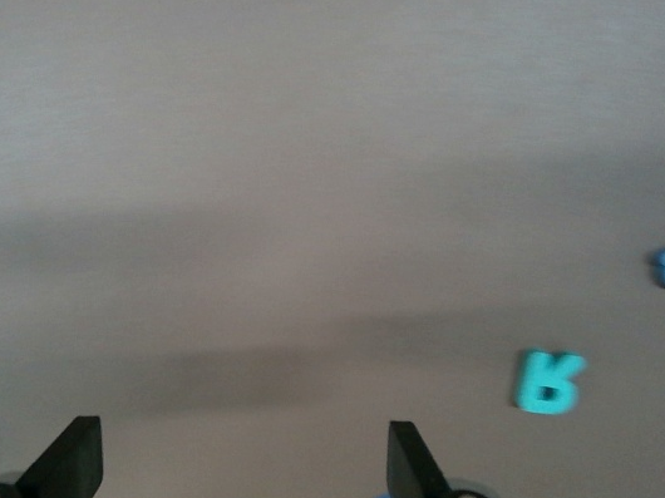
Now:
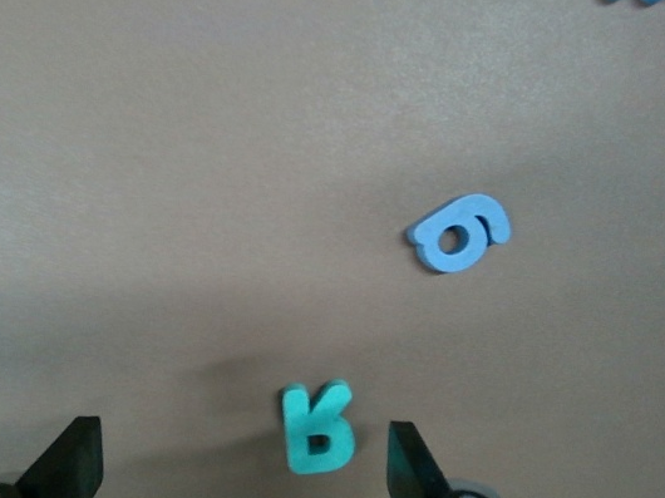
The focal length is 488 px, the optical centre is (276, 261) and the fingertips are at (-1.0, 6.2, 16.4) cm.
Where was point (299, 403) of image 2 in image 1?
[543, 362]
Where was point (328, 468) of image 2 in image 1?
[553, 412]
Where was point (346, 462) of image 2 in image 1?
[570, 410]
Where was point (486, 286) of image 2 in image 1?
out of view
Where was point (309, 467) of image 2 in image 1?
[536, 408]
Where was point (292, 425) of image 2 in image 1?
[530, 377]
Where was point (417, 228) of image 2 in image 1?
out of view
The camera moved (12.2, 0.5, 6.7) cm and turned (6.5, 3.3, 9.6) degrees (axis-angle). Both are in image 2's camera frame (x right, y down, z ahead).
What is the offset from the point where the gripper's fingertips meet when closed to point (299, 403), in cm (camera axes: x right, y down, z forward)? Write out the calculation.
Same point in image 1: (543, 362)
Lens distortion: small
With the camera's turn undone = (543, 362) rotated by (-6.5, -3.3, -9.6) degrees = (531, 373)
Disparity in x = 531 - 299 = 232 px
Pixels from centre = 531 - 276 = 255 px
Depth = (focal length · move right - pixels from centre · move ahead) / disparity = (488 · 12.2 - 255 · 6.7) / 232 = (5953.6 - 1708.5) / 232 = 4245.1 / 232 = 18.3 cm
Right of the camera = (x - centre x) · depth / focal length = (299 - 276) · 18.3 / 488 = 0.9 cm
Down from the camera = (y - centre y) · depth / focal length = (403 - 261) · 18.3 / 488 = 5.3 cm
From the fingertips = (right, down, depth) - fingertips = (0.9, 5.3, 18.3) - (-1.0, 6.2, 16.4) = (1.9, -0.9, 1.9) cm
Between the fingers? no
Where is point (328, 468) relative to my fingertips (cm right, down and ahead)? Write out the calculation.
Same point in image 1: (553, 412)
Lens distortion: small
With the camera's turn undone = (553, 412) rotated by (-6.5, -3.3, -9.6) degrees = (552, 422)
Disparity in x = 552 - 328 = 224 px
Pixels from centre = 552 - 276 = 276 px
Depth = (focal length · move right - pixels from centre · move ahead) / disparity = (488 · 12.2 - 276 · 6.7) / 224 = (5953.6 - 1849.2) / 224 = 4104.4 / 224 = 18.3 cm
Right of the camera = (x - centre x) · depth / focal length = (328 - 276) · 18.3 / 488 = 1.9 cm
Down from the camera = (y - centre y) · depth / focal length = (468 - 261) · 18.3 / 488 = 7.8 cm
From the fingertips = (right, down, depth) - fingertips = (1.9, 7.8, 18.3) - (-1.0, 6.2, 16.4) = (2.9, 1.6, 1.9) cm
Between the fingers? no
